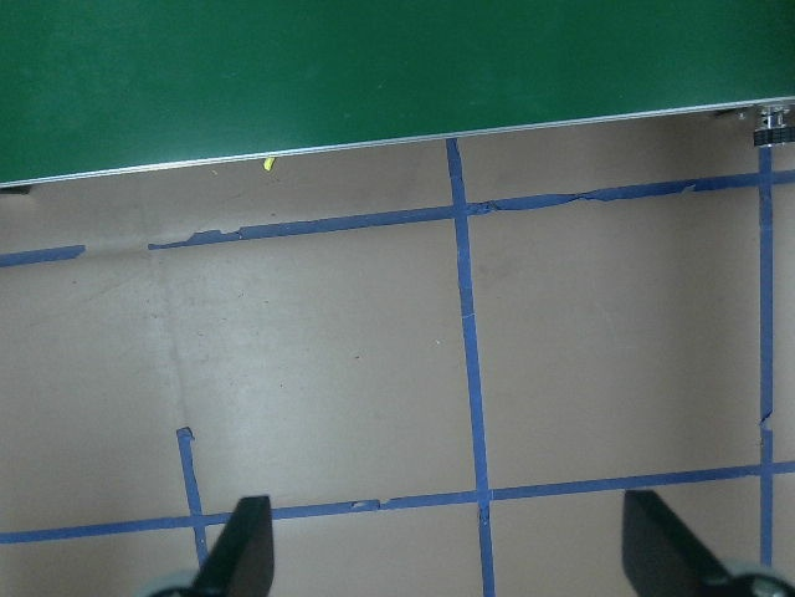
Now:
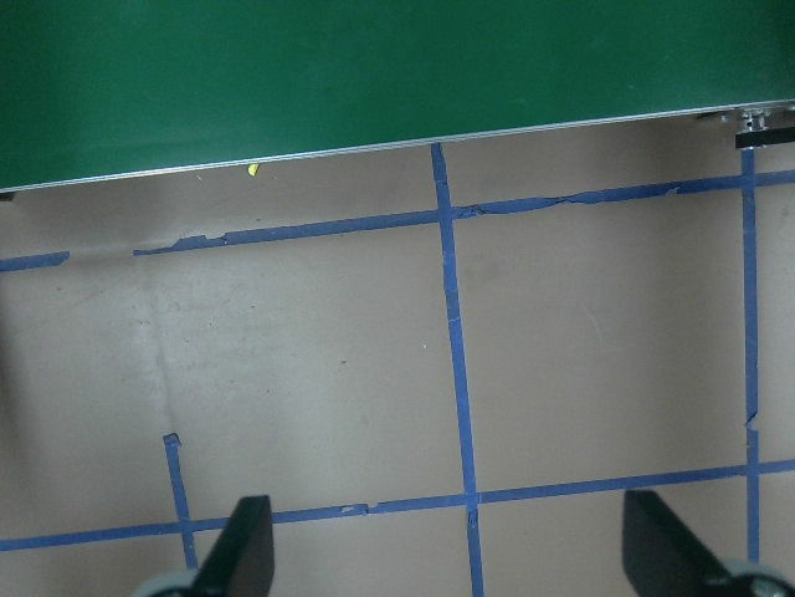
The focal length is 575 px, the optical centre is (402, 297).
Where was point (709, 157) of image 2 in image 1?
[726, 155]
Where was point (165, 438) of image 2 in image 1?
[178, 432]
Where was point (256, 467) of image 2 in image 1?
[268, 461]
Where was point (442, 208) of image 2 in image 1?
[457, 204]
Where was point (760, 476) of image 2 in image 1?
[774, 477]
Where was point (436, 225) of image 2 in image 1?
[451, 222]
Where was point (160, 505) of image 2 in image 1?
[172, 499]
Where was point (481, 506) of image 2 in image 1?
[493, 503]
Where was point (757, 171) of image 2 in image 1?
[774, 168]
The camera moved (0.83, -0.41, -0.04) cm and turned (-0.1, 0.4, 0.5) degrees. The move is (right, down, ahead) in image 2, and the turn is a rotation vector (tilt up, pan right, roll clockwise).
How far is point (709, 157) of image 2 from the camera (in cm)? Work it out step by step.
Same point in image 1: (726, 155)
Lens distortion: small
Corrected for the turn = (726, 155) rotated by (0.1, -0.4, -0.5) degrees = (720, 152)
Disparity in x = 720 - 709 = 11 px
Pixels from centre = 720 - 402 = 318 px
Depth = (focal length * move right - pixels from centre * move ahead) / disparity = (575 * 0.83 - 318 * (-0.04)) / 11 = (477.25 - (-12.72)) / 11 = 489.97 / 11 = 44.5 cm
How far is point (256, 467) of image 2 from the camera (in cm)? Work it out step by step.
Same point in image 1: (268, 461)
Lens distortion: small
Corrected for the turn = (268, 461) rotated by (0.1, -0.4, -0.5) degrees = (265, 461)
Disparity in x = 265 - 256 = 9 px, too small to triangulate
Depth by eye ~ 48.7 cm
